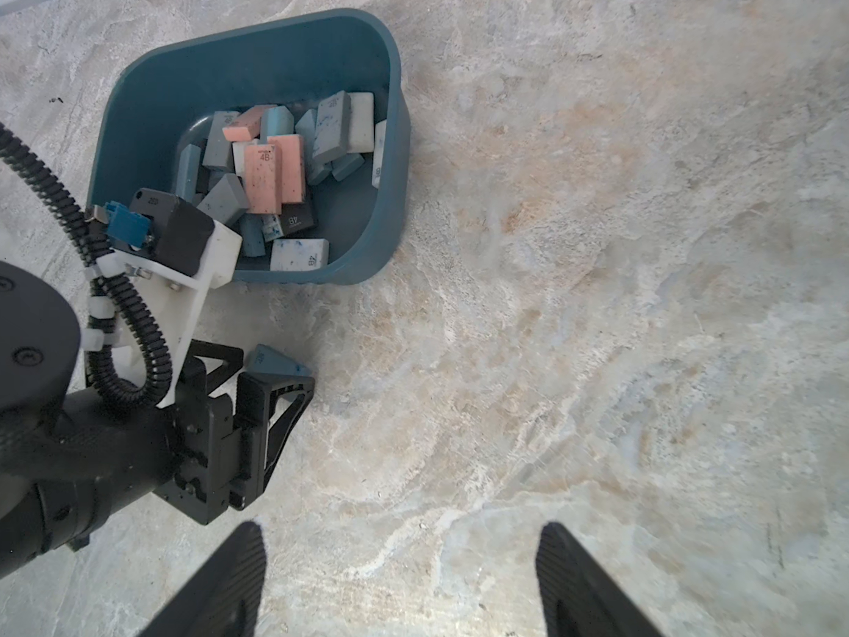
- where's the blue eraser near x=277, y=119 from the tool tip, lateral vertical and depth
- left by 3.9 inches, up by 2.7 inches, forward by 10.9 inches
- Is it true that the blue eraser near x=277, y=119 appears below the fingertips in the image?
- no
